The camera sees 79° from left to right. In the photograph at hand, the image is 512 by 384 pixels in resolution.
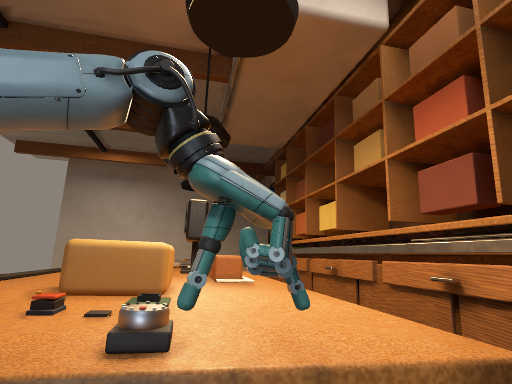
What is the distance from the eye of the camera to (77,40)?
9.889 ft

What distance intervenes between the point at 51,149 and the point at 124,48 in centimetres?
423.4

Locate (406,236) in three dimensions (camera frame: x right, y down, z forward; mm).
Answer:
(973, 288, 2002)

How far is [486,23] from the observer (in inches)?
53.80

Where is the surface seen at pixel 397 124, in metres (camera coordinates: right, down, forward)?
(0.931, -0.444, 2.039)

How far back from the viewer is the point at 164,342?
19.98 inches

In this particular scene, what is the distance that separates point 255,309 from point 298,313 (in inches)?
5.25

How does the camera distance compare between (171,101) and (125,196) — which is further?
(125,196)

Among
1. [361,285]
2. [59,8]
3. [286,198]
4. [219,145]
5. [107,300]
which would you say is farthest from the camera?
[286,198]

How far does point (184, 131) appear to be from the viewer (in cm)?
33.1

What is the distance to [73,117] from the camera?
298mm

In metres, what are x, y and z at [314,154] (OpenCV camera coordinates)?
(0.600, -0.385, 3.180)

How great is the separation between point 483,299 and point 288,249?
1303mm

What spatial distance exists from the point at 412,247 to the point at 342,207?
1.013 metres

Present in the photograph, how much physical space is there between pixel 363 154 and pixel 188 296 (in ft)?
7.517

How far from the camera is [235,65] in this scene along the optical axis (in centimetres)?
257.3

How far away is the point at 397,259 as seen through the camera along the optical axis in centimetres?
179.9

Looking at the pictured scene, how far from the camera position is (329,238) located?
2802mm

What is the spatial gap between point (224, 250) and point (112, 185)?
3.086 m

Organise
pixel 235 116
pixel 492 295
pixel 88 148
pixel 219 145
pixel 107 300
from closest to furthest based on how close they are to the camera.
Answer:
pixel 219 145, pixel 107 300, pixel 492 295, pixel 235 116, pixel 88 148

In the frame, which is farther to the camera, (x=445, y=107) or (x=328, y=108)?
(x=328, y=108)

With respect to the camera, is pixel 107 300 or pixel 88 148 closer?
pixel 107 300

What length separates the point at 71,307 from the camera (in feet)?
2.876
